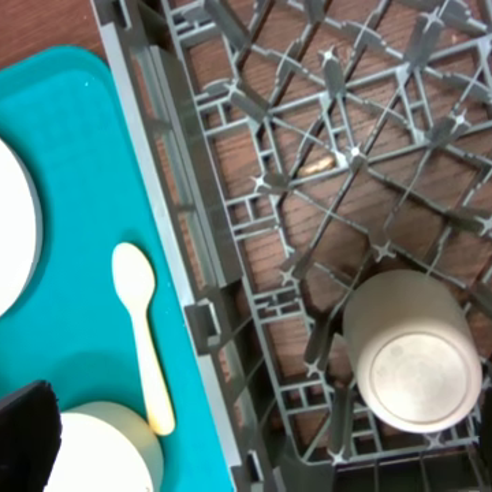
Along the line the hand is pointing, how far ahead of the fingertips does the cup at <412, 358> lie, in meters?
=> It's 0.091 m.
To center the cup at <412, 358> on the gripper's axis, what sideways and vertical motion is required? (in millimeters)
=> Shift 65 mm right and 60 mm down.
